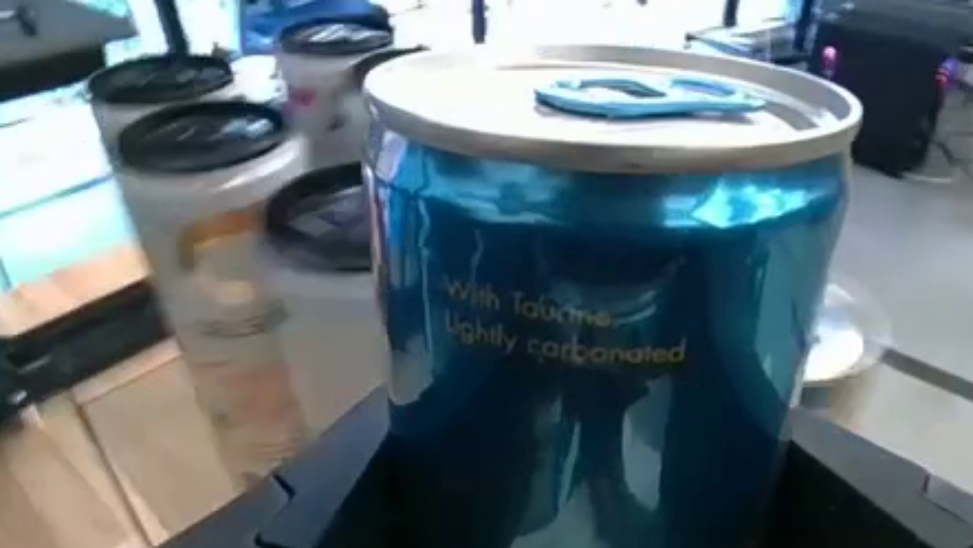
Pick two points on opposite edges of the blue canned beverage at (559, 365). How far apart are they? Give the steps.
True size ≈ 4.5 cm
Opposite edges: (388, 365), (804, 365)
Apparent size = 804 − 388 = 416 px
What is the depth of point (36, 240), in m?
2.346
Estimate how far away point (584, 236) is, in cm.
6.1
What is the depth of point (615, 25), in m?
3.665
